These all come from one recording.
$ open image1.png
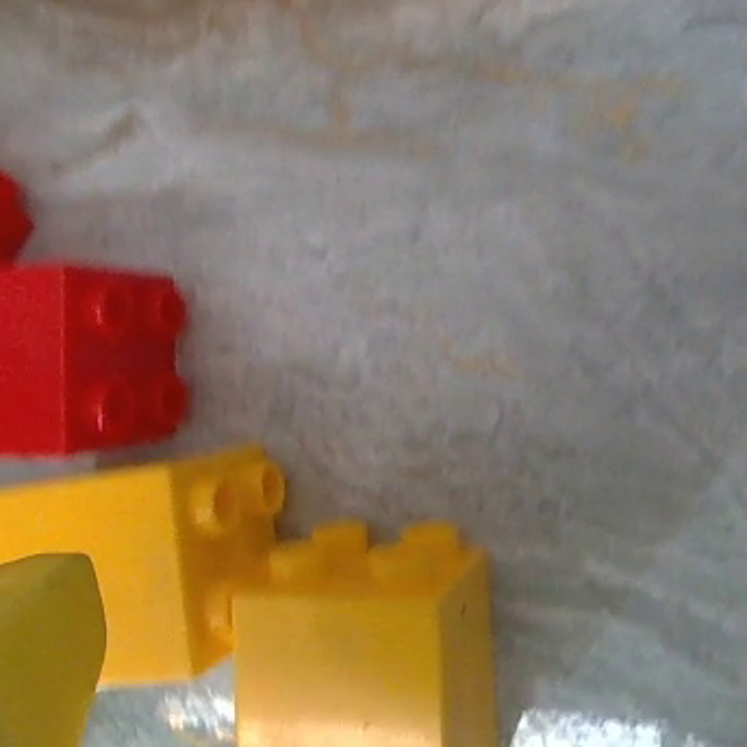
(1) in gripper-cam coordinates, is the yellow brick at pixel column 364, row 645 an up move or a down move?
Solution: Down.
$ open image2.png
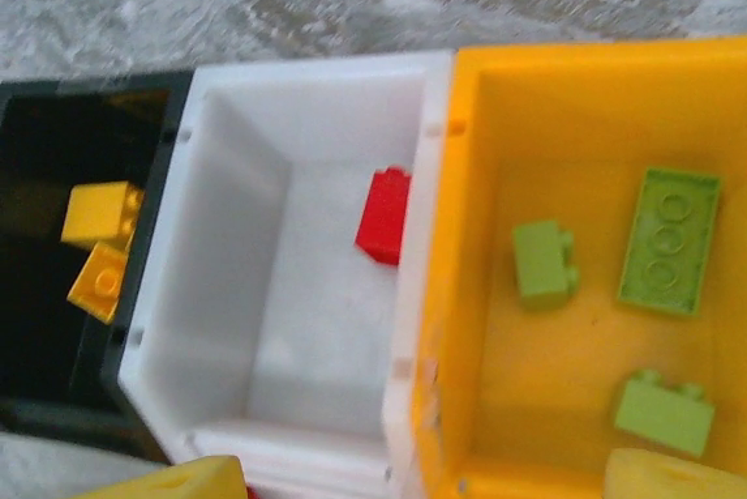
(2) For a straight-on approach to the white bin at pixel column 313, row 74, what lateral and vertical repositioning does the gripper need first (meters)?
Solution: Left 0.04 metres / up 0.06 metres.
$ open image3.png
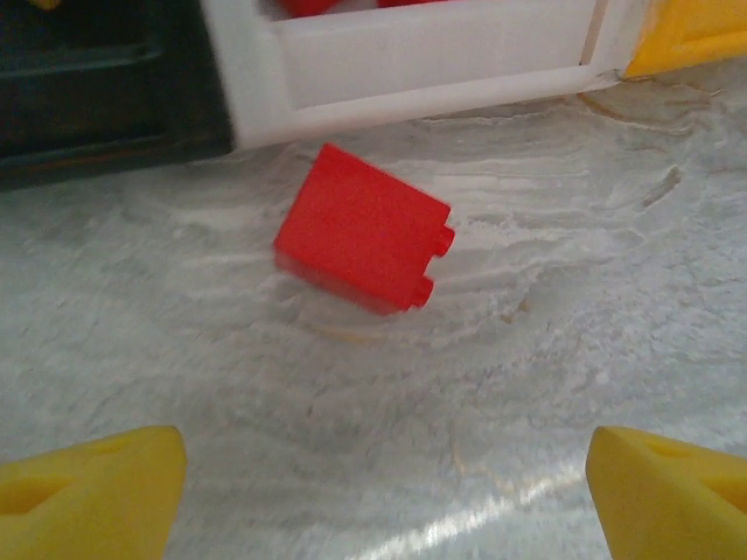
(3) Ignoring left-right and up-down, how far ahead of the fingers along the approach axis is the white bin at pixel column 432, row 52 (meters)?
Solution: 0.06 metres.
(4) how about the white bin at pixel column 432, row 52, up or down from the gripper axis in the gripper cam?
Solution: Up.
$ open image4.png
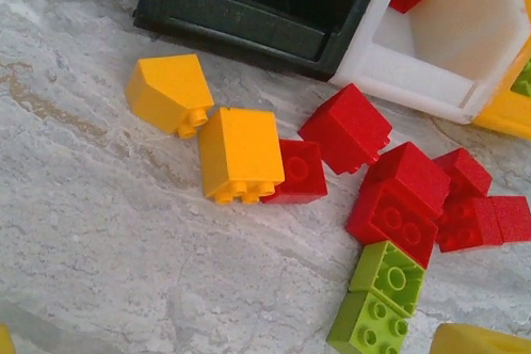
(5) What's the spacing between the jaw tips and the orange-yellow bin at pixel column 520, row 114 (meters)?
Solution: 0.32 metres.
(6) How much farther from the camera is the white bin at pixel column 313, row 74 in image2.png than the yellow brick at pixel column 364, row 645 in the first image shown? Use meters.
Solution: 0.09 metres.
